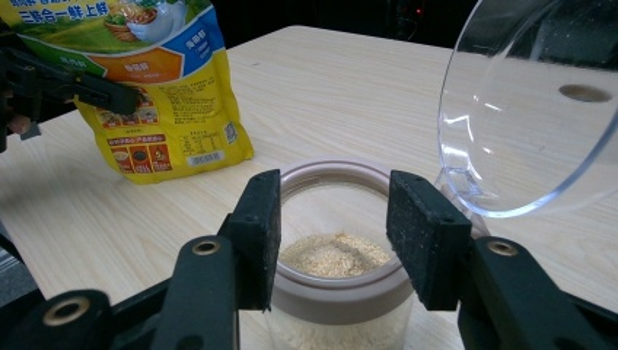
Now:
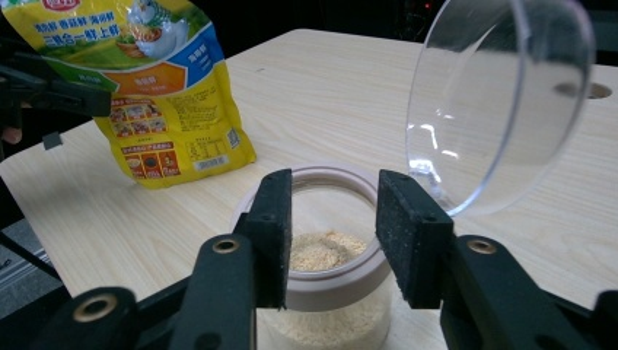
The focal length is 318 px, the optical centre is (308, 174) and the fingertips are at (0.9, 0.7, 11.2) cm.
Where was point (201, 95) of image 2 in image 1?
[198, 85]
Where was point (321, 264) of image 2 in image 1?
[336, 269]
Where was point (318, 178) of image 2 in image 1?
[331, 174]
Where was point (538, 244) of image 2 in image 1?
[554, 249]
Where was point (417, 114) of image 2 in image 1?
[450, 105]
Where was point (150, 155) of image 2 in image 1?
[140, 148]
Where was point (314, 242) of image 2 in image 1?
[324, 245]
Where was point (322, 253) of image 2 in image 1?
[337, 256]
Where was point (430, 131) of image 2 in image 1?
[466, 127]
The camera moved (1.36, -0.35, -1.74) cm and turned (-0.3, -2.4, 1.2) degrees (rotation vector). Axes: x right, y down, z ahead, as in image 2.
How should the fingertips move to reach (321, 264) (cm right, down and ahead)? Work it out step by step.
Match in image 1: (336, 269)
Lens distortion: small
With the camera's turn undone = (336, 269) rotated by (0.3, 2.4, -1.2) degrees = (351, 267)
Disparity in x = 351 - 321 = 30 px
Pixels from centre = 351 - 308 = 43 px
Depth = (focal length * move right - pixels from centre * move ahead) / disparity = (318 * 1.36 - 43 * (-1.74)) / 30 = (432.48 - (-74.82)) / 30 = 507.3 / 30 = 16.9 cm
Right of the camera = (x - centre x) * depth / focal length = (321 - 308) * 16.9 / 318 = 0.7 cm
Down from the camera = (y - centre y) * depth / focal length = (264 - 174) * 16.9 / 318 = 4.8 cm
From the fingertips = (right, down, depth) - fingertips = (0.7, 4.8, 16.9) - (0.9, 0.7, 11.2) = (-0.2, 4.1, 5.7) cm
Would the fingertips close on that exact spot? no
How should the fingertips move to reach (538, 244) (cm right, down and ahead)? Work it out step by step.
Match in image 1: (554, 249)
Lens distortion: small
With the camera's turn undone = (554, 249) rotated by (0.3, 2.4, -1.2) degrees = (577, 244)
Disparity in x = 577 - 538 = 39 px
Pixels from centre = 577 - 308 = 269 px
Depth = (focal length * move right - pixels from centre * move ahead) / disparity = (318 * 1.36 - 269 * (-1.74)) / 39 = (432.48 - (-468.06)) / 39 = 900.54 / 39 = 23.1 cm
Right of the camera ~ 16.9 cm
Down from the camera ~ 5.1 cm
From the fingertips = (right, down, depth) - fingertips = (16.9, 5.1, 23.1) - (0.9, 0.7, 11.2) = (16.0, 4.4, 11.9) cm
Would the fingertips close on that exact spot? no
